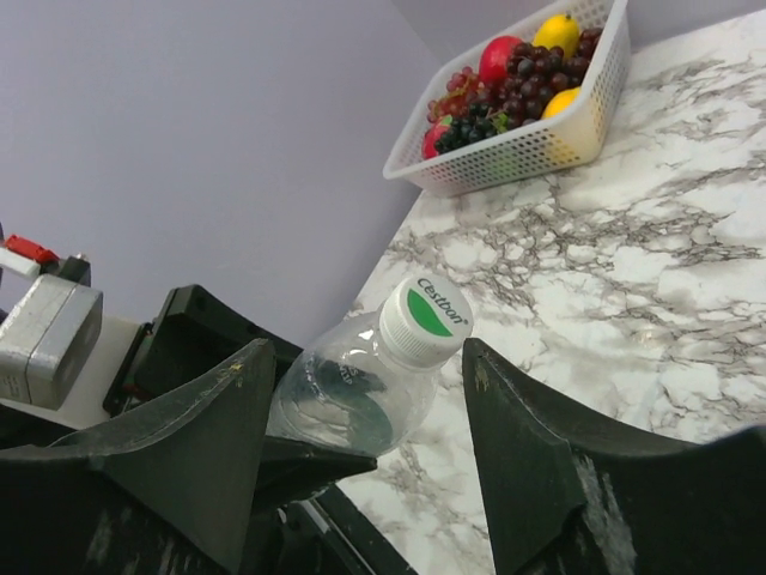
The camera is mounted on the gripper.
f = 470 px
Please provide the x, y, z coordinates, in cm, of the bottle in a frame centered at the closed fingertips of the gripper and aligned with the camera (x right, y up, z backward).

(-0.6, -2.2, -4.3)

